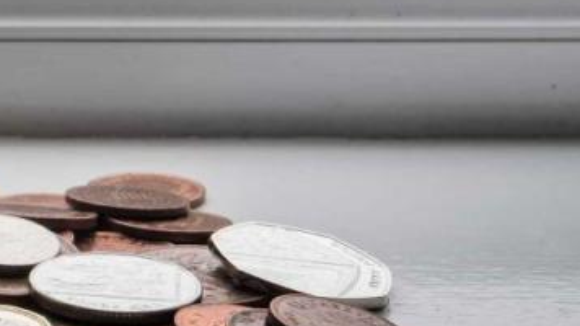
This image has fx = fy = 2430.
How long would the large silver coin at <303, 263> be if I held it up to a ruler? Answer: I'd put the large silver coin at <303, 263> at 27 mm.
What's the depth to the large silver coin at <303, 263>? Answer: Looks like 364 mm.
